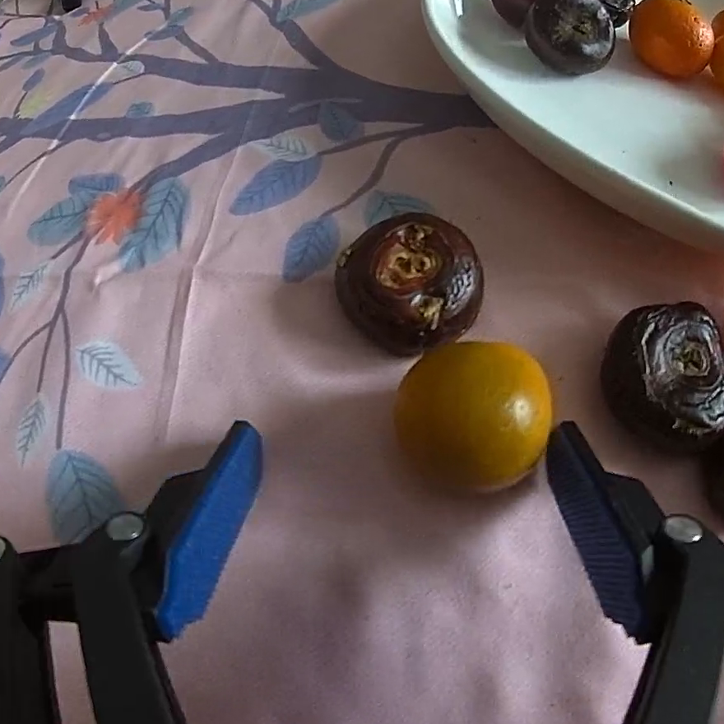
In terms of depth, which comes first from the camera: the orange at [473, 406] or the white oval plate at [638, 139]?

orange

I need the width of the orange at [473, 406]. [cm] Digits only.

4

